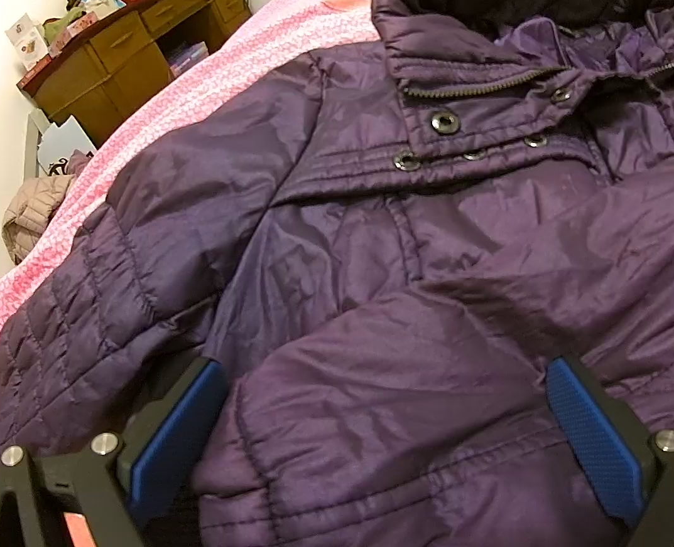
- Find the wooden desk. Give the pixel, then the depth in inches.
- x=141, y=44, 45.6 inches
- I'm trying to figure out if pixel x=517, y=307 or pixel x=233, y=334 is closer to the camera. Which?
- Pixel x=517, y=307
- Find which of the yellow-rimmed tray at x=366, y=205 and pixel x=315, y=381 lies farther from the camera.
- Yellow-rimmed tray not found
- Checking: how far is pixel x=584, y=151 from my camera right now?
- 5.1 inches
